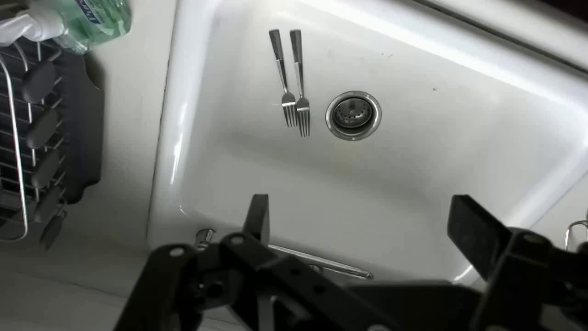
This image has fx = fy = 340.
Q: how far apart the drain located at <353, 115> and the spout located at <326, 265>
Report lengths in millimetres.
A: 307 millimetres.
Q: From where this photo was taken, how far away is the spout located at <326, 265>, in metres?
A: 0.641 metres.
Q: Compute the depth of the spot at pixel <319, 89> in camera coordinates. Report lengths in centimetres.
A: 66.6 centimetres.
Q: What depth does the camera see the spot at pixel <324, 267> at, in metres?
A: 0.641 metres.
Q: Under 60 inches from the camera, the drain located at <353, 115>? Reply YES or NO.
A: YES.
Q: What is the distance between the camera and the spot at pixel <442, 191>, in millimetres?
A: 776 millimetres.
